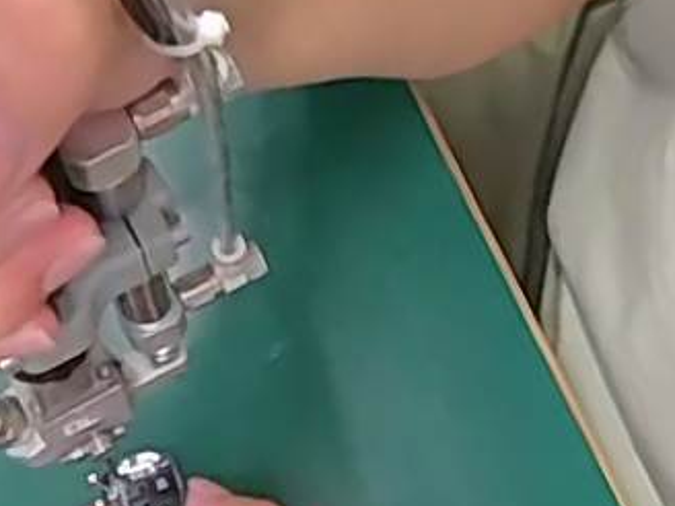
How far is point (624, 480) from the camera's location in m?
0.44

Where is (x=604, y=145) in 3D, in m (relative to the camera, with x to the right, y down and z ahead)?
(0.099, -0.040, 0.453)

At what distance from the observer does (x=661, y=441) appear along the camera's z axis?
0.41m

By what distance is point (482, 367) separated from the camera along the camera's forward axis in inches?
15.17

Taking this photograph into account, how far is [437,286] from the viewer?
15.48 inches

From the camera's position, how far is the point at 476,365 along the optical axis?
15.18 inches

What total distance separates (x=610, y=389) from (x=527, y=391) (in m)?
0.06

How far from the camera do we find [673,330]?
1.315ft

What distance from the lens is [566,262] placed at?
1.500 feet

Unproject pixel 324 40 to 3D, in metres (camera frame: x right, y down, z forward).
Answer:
(-0.004, -0.056, 0.316)

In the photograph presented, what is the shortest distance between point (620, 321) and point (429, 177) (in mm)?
88

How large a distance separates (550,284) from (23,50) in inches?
13.76

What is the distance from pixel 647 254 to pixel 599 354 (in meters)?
0.04

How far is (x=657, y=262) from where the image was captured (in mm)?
413

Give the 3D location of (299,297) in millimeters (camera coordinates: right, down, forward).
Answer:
(-12, 14, 387)

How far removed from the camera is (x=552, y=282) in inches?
18.65
